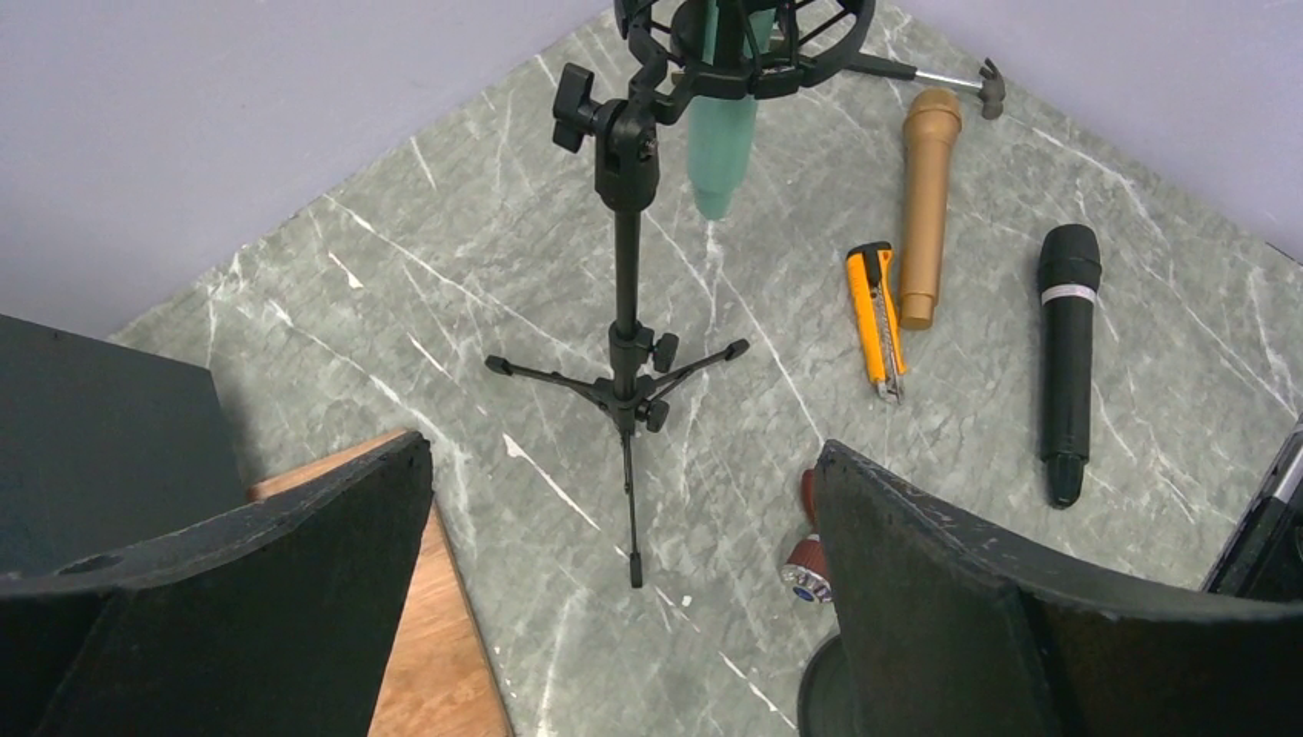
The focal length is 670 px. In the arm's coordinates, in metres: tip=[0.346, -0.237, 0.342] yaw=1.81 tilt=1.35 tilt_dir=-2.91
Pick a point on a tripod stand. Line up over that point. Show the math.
Tripod stand: at (616, 122)
Spot straight below the gripper: (621, 618)
Error right in the picture ≈ -0.005 m
Error up in the picture ≈ 0.113 m
Picture right, in the arm's axes = (cos(yaw), sin(yaw)) = (cos(1.81), sin(1.81)) = (-0.237, 0.972)
Picture up, in the arm's axes = (-sin(yaw), cos(yaw)) = (-0.972, -0.237)
Move = error right * picture right + error up * picture up = -0.005 * (-0.237, 0.972) + 0.113 * (-0.972, -0.237) = (-0.109, -0.032) m
New position = tip + move = (0.346, -0.237) + (-0.109, -0.032) = (0.237, -0.269) m
Distance to move = sqrt((-0.109)^2 + (-0.032)^2) = 0.114 m
Lined up before moving (within 0.02 m)? 0.114 >= 0.02, so no
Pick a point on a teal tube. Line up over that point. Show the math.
Teal tube: at (721, 118)
Spot straight below the gripper: (621, 618)
Error right in the picture ≈ 0.039 m
Error up in the picture ≈ 0.182 m
Picture right, in the arm's axes = (cos(yaw), sin(yaw)) = (cos(1.81), sin(1.81)) = (-0.237, 0.972)
Picture up, in the arm's axes = (-sin(yaw), cos(yaw)) = (-0.972, -0.237)
Move = error right * picture right + error up * picture up = 0.039 * (-0.237, 0.972) + 0.182 * (-0.972, -0.237) = (-0.186, -0.005) m
New position = tip + move = (0.346, -0.237) + (-0.186, -0.005) = (0.160, -0.242) m
Distance to move = sqrt((-0.186)^2 + (-0.005)^2) = 0.186 m
Lined up before moving (within 0.02 m)? 0.186 >= 0.02, so no
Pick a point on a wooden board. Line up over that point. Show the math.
Wooden board: at (441, 699)
Spot straight below the gripper: (621, 618)
Error right in the picture ≈ -0.109 m
Error up in the picture ≈ -0.051 m
Picture right, in the arm's axes = (cos(yaw), sin(yaw)) = (cos(1.81), sin(1.81)) = (-0.237, 0.972)
Picture up, in the arm's axes = (-sin(yaw), cos(yaw)) = (-0.972, -0.237)
Move = error right * picture right + error up * picture up = -0.109 * (-0.237, 0.972) + (-0.051) * (-0.972, -0.237) = (0.075, -0.094) m
New position = tip + move = (0.346, -0.237) + (0.075, -0.094) = (0.421, -0.331) m
Distance to move = sqrt(0.075^2 + (-0.094)^2) = 0.120 m
Lined up before moving (within 0.02 m)? 0.120 >= 0.02, so no
